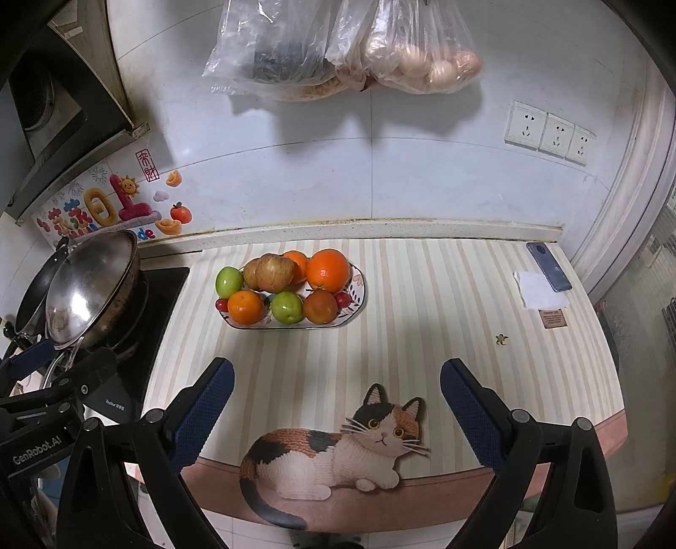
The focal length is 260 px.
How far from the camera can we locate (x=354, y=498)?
0.897 feet

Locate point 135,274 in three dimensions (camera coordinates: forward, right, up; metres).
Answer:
(0.412, -0.403, 0.026)

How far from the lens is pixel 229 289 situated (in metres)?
0.448

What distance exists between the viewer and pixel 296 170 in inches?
18.18

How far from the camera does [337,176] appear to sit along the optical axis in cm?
47.3

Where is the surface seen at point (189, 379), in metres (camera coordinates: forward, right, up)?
(0.399, -0.266, -0.167)

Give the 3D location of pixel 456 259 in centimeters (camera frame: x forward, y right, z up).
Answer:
(52.4, 26.1, 6.1)

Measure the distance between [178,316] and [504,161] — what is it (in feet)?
2.478

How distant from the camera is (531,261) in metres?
0.504

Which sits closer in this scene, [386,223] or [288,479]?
[288,479]

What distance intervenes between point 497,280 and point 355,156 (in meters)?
0.385

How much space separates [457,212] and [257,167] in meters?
0.434

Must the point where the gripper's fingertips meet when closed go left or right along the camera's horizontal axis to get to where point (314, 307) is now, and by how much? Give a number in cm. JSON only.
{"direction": "left", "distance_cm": 3.5}

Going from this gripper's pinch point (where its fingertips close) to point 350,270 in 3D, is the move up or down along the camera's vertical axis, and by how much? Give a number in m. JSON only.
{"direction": "up", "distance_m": 0.067}

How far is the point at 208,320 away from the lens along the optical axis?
0.477 meters

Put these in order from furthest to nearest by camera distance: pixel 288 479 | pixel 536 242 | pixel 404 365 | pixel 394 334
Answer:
1. pixel 536 242
2. pixel 394 334
3. pixel 404 365
4. pixel 288 479

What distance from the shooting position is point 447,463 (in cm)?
28.9

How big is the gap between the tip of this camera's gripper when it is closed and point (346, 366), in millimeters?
288

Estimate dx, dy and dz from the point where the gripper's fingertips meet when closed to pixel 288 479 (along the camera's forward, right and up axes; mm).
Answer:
(165, -69, -239)

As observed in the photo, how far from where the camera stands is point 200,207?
0.523 metres

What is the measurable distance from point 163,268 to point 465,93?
0.784 metres

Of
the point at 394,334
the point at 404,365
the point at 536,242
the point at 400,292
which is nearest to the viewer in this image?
the point at 404,365

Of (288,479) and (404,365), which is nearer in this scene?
(288,479)

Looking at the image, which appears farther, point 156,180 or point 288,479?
point 156,180

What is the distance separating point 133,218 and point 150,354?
14.83 inches

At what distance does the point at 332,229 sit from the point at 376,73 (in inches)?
13.90

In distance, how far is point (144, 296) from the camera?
456 mm
